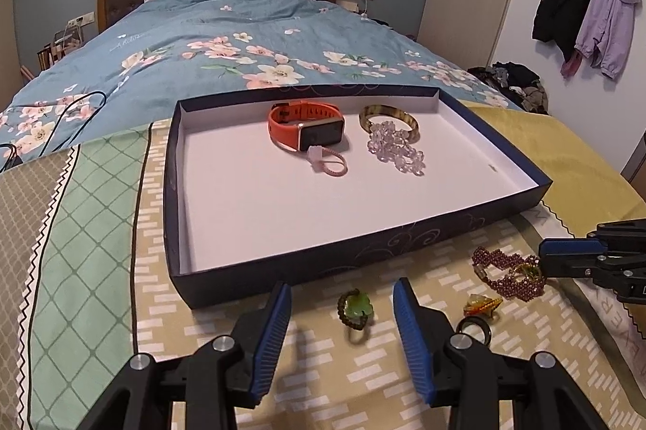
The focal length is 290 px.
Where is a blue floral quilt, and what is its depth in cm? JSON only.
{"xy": [258, 35], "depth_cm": 78.6}
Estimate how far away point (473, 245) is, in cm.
19.3
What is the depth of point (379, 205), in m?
0.207
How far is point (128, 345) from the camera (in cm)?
10.8
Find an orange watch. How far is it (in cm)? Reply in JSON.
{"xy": [321, 123], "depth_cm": 22.5}
